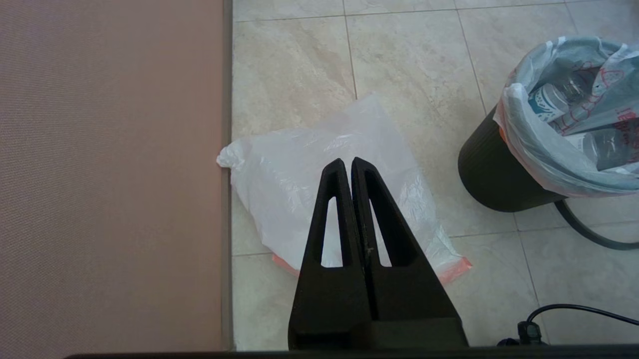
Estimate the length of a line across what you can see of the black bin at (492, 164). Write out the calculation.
Physical size ≈ 18.0 cm
Edges: (470, 136), (528, 208)
Size in the image = sqrt((528 - 470)^2 + (208 - 136)^2) = 92 px
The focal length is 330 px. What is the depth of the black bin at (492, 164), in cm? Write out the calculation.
Distance = focal length * physical size / size in the image = 330 * 18.0 / 92 = 64.6 cm
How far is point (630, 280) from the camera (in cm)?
66.1
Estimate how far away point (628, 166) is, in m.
0.459
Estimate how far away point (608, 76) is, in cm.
52.1
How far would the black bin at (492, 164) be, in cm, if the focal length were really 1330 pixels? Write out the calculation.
Distance = focal length * physical size / size in the image = 1330 * 18.0 / 92 = 260.2 cm
